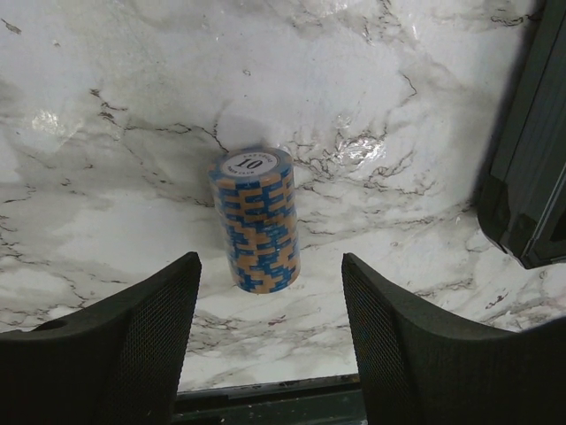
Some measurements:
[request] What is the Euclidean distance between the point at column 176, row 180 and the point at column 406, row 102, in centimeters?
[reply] approximately 13.1 centimeters
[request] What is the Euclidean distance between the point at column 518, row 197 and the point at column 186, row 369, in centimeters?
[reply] approximately 25.3 centimeters
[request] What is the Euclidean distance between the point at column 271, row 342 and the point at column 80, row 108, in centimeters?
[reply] approximately 20.3 centimeters
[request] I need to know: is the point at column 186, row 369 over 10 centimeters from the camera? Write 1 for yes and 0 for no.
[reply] 1
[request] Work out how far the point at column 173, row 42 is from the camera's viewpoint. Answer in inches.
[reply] approximately 5.7 inches
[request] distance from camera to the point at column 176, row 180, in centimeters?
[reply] approximately 17.8 centimeters
